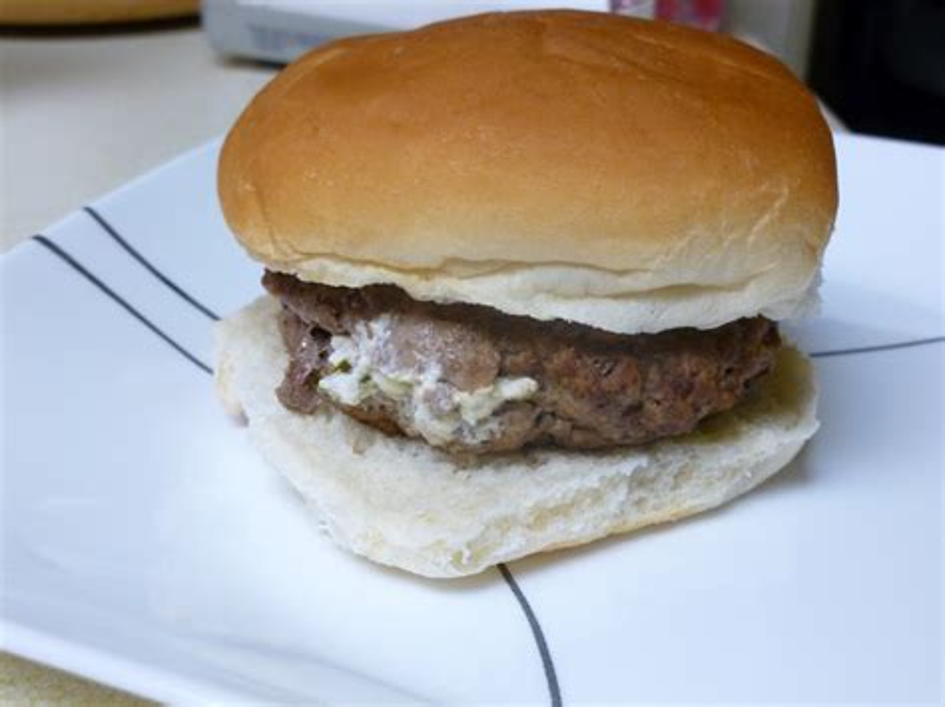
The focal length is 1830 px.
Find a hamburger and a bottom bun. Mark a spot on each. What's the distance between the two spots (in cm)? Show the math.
Hamburger: pixel (527, 281), depth ≈ 29.1 cm
Bottom bun: pixel (497, 488), depth ≈ 30.9 cm
Gap in the image plane ≈ 3.5 cm
Depth gap = 30.9 - 29.1 = 1.8 cm
Distance = √(gap in the image plane² + depth gap²) = √(3.5² + 1.8²) = 3.9 cm
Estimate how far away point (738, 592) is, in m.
0.304
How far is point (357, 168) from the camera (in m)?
0.297
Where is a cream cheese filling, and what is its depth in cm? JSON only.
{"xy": [417, 389], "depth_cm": 30.5}
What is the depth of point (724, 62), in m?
0.321
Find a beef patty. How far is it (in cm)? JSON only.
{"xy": [507, 369], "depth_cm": 30.3}
